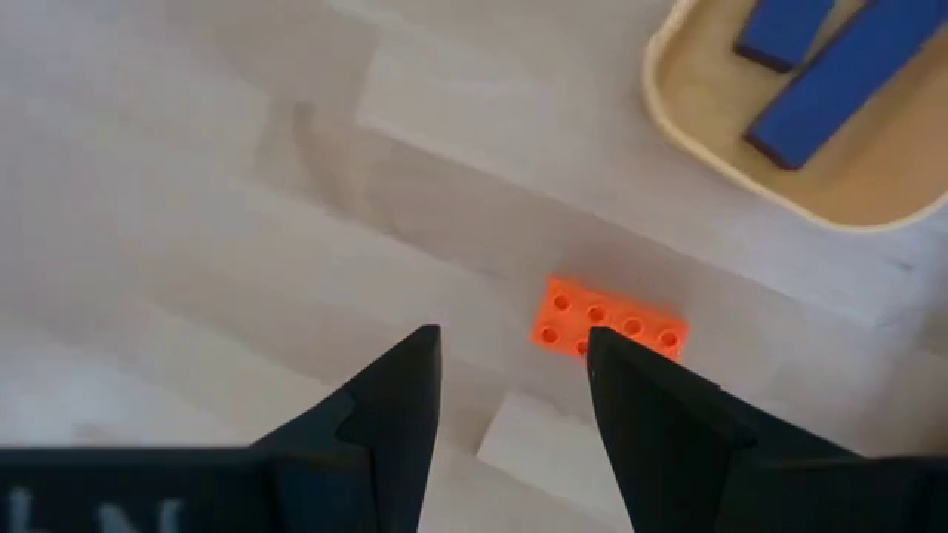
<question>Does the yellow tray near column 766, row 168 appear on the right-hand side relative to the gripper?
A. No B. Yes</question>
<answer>B.</answer>
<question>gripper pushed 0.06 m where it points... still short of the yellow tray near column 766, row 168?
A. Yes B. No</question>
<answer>A.</answer>
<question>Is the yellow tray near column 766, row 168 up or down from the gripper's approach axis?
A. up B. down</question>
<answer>A.</answer>
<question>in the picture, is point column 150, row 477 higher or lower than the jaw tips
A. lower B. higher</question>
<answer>A.</answer>
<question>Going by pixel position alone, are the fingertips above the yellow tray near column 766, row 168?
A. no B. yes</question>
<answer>A.</answer>
